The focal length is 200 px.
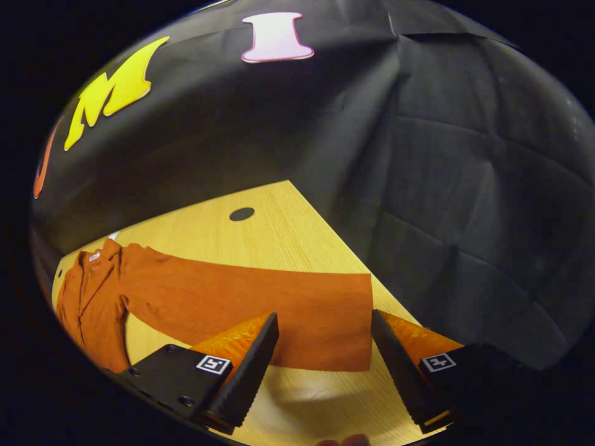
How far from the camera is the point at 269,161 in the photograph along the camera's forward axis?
1.576 ft

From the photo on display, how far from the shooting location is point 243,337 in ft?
0.332

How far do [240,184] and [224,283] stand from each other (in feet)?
1.101

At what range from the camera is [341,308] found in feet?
0.582

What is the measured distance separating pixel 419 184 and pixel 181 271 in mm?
612

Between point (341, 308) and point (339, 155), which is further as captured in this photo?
point (339, 155)

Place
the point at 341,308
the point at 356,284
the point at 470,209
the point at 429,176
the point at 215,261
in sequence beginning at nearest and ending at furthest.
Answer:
the point at 341,308 < the point at 356,284 < the point at 215,261 < the point at 470,209 < the point at 429,176

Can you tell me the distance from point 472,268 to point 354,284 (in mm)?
449

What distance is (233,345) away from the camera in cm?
9.0

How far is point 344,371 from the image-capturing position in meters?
0.118

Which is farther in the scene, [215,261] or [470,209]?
[470,209]

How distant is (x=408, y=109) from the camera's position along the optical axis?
422mm

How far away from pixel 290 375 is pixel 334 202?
1.758 ft

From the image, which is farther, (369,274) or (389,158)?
(389,158)

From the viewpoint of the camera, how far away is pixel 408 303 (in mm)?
592

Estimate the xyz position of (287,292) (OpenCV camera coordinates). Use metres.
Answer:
(-0.013, 0.087, 0.209)

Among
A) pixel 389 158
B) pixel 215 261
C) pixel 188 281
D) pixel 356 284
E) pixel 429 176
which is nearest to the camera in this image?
pixel 356 284

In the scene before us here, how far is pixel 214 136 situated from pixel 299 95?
0.225 meters

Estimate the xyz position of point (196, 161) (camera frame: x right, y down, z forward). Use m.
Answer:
(-0.245, -0.164, 0.408)

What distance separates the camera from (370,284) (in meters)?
0.198

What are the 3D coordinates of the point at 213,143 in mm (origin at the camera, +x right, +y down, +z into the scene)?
(-199, -206, 396)

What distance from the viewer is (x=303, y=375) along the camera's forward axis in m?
0.121

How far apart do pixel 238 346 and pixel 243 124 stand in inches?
18.09
